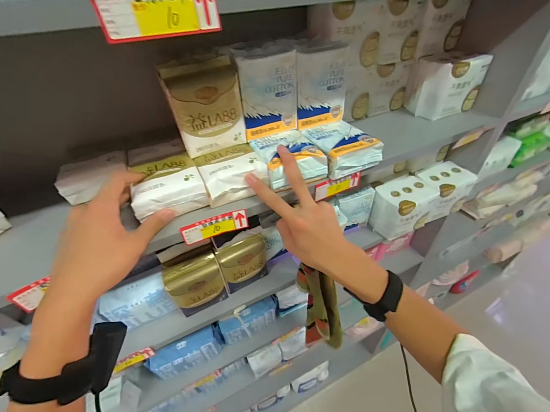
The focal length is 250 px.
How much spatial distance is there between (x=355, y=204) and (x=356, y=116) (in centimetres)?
19.4

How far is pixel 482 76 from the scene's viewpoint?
51.3 cm

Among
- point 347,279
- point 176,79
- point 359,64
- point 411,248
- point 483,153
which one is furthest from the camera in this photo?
point 411,248

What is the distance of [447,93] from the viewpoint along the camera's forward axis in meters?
0.51

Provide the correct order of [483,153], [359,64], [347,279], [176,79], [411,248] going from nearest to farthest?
[176,79], [347,279], [359,64], [483,153], [411,248]

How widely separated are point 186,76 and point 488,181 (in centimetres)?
88.5

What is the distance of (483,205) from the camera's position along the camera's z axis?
0.92 m

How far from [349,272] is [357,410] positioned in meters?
1.01

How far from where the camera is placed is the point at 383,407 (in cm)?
96.2

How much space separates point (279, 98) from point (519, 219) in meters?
1.50

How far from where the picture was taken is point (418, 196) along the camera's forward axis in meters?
0.56

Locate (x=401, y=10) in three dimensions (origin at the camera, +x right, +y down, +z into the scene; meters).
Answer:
(0.229, -0.353, 0.452)

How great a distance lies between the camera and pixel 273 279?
0.60 metres

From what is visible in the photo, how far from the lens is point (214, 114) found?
34.2cm

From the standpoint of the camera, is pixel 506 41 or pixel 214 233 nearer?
pixel 214 233

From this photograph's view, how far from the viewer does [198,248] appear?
17.84 inches

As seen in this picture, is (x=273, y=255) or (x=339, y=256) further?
(x=273, y=255)

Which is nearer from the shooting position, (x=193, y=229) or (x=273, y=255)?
(x=193, y=229)

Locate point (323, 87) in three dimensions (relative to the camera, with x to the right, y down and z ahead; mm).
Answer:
(80, -194, 409)

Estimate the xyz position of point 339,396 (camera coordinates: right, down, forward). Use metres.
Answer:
(0.278, 0.824, 1.082)

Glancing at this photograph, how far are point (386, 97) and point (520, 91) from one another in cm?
24.6

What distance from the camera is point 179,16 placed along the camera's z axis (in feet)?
0.66

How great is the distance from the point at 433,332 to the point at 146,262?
0.50m
